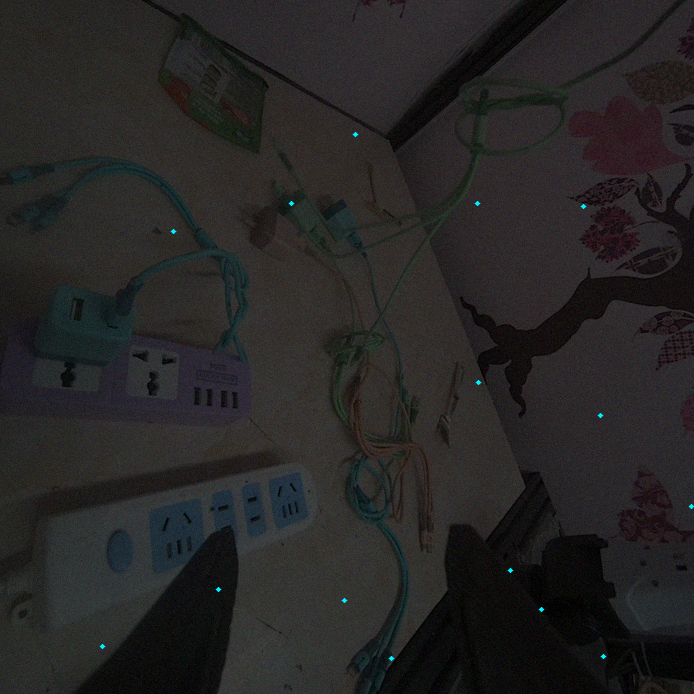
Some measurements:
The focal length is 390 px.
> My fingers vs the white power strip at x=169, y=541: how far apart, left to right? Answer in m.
left by 0.104 m
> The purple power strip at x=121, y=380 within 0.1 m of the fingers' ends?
no
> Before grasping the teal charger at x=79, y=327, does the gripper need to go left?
yes
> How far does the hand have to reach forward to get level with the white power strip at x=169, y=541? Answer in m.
0.100 m
